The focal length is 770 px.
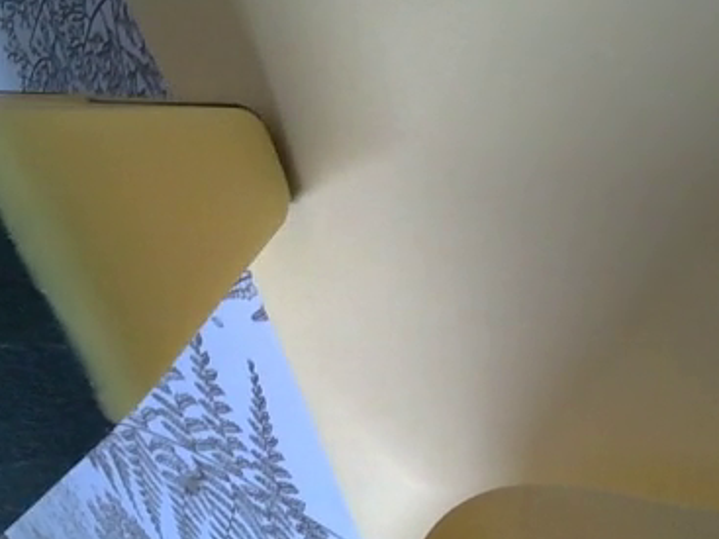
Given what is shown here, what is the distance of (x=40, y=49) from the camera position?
156 millimetres

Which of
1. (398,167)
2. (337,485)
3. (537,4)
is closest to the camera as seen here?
(537,4)

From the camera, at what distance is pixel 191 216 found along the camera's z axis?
91mm

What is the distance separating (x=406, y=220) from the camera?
93 mm

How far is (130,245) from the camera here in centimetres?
8.3

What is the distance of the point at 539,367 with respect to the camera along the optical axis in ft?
0.279

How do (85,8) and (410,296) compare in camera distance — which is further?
(85,8)

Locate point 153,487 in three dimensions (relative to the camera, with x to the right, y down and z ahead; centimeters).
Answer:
(-5.7, 6.1, 21.3)

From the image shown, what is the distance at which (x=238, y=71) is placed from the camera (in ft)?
0.354

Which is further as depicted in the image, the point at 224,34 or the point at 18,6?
the point at 18,6

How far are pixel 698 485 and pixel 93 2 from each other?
0.118 metres

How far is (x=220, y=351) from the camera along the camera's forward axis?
0.482 feet

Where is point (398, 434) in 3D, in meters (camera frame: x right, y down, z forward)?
(0.006, 0.024, 0.112)

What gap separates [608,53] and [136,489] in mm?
203

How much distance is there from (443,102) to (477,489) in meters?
0.052

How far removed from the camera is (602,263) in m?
0.074

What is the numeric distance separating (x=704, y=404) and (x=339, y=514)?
8.0 cm

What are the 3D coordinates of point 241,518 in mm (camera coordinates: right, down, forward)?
(-27, 57, 172)

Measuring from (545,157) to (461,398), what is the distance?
36 millimetres

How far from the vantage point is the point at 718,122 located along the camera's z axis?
0.061m

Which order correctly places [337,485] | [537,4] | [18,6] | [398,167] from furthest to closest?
[18,6] > [337,485] > [398,167] > [537,4]

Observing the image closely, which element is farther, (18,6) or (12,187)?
(18,6)
